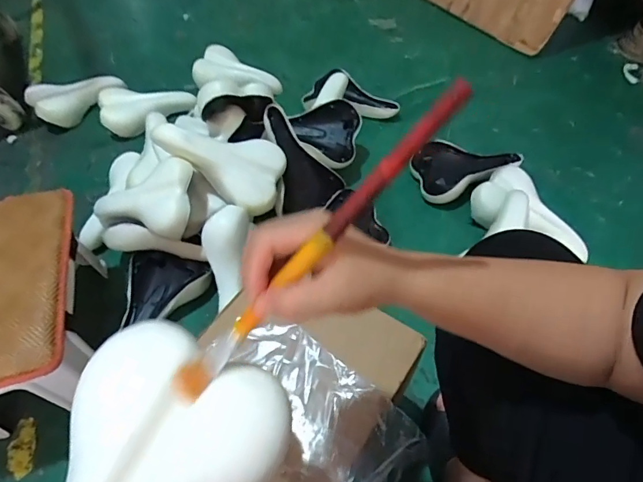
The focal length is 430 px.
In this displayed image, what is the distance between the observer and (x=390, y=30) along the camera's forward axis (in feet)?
4.803

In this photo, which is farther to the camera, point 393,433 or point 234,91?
point 234,91

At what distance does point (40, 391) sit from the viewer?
646mm

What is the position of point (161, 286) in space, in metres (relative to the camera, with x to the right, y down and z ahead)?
(-0.318, 0.091, 0.845)

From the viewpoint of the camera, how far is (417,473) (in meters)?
0.670

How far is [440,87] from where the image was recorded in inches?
51.67

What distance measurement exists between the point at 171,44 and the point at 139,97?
22.7 cm

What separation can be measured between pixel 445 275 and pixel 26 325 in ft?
1.862

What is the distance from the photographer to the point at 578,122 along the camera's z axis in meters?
1.201

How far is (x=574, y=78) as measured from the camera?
1.338 m

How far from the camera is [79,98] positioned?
114.8 centimetres

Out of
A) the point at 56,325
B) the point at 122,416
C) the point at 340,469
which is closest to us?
the point at 122,416

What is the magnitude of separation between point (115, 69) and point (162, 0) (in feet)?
1.212

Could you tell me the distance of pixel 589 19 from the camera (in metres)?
1.656

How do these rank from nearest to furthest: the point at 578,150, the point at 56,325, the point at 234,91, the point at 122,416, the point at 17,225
the point at 122,416 < the point at 56,325 < the point at 17,225 < the point at 234,91 < the point at 578,150

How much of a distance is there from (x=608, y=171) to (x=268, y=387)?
1.110 metres

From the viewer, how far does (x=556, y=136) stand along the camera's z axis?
1.173 m

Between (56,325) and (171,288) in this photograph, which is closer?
(56,325)

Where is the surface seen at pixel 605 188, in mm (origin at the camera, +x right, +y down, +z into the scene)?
(685, -126, 1026)

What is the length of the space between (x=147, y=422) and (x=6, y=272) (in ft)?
1.613

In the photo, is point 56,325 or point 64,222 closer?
point 56,325

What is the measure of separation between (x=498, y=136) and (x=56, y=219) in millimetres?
1055

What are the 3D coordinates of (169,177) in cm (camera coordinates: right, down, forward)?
(-28.2, -11.7, 78.8)
